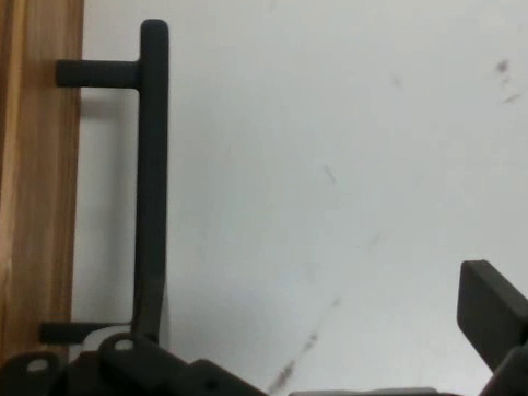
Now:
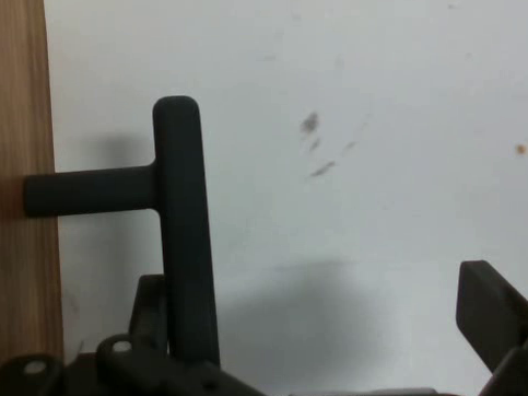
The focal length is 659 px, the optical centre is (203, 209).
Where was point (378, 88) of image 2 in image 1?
out of view
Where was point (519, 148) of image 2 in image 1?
out of view
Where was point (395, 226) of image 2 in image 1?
out of view
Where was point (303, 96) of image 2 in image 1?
[500, 48]
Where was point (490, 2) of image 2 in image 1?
out of view
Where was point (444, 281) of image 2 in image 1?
out of view
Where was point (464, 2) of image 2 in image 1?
out of view
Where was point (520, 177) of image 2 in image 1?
out of view
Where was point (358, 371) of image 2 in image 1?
out of view
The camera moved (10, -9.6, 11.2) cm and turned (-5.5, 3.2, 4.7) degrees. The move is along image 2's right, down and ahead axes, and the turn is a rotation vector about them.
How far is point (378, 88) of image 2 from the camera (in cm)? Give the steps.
Match in image 1: out of view, so can't triangulate
Depth by eye ≈ 27.2 cm
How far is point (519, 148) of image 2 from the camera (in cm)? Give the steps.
Match in image 1: out of view, so can't triangulate
Depth by eye ≈ 26.8 cm
